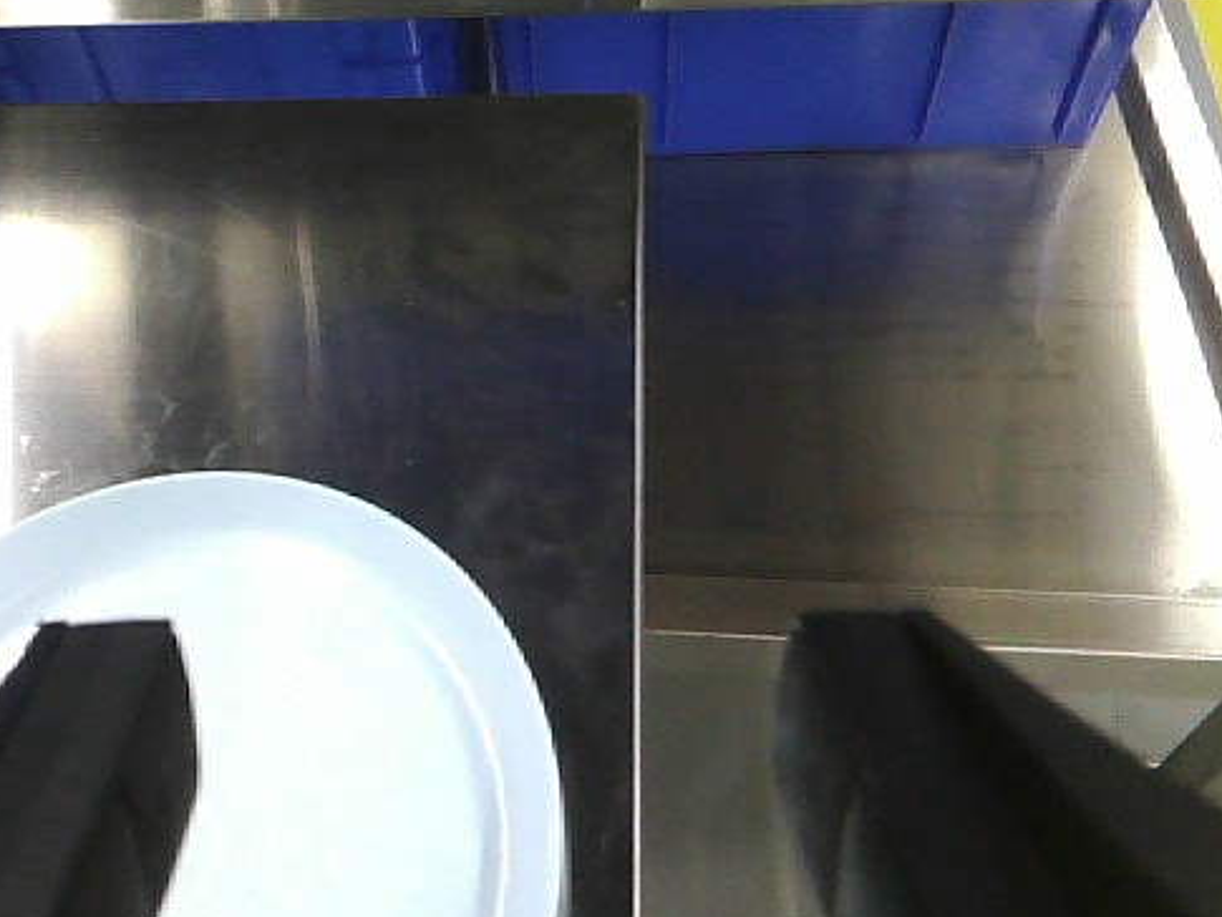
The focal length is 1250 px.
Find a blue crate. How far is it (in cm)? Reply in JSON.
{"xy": [920, 71], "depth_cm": 91.7}
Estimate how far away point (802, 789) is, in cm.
10.5
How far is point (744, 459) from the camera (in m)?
0.829
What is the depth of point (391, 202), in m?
0.420
